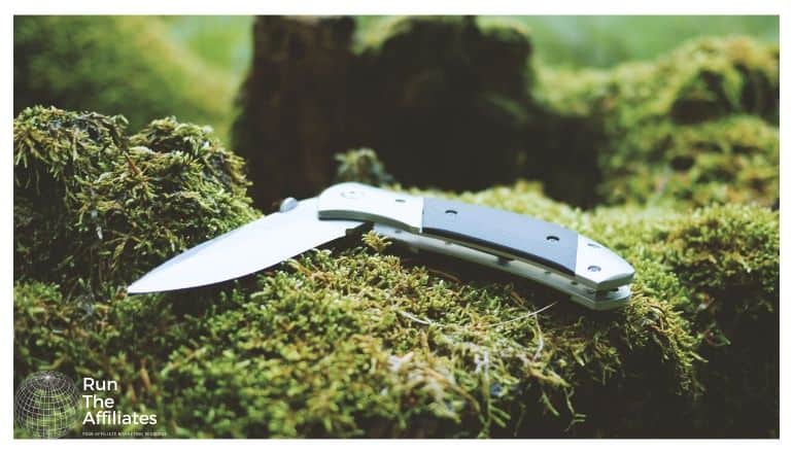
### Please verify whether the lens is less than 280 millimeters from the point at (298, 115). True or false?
False.

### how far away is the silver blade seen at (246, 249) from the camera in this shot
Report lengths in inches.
About 15.0 inches.

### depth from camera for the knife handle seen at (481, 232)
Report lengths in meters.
About 0.395 meters.

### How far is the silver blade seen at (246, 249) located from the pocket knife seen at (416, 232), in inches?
About 2.5 inches.

